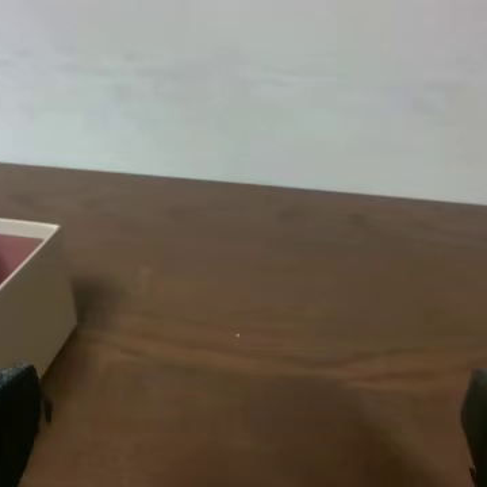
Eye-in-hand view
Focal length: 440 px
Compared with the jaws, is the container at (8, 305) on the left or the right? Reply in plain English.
The container at (8, 305) lies to the gripper's left.
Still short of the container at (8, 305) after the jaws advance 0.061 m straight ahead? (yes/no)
yes
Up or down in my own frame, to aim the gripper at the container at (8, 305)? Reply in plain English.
The gripper should go down.
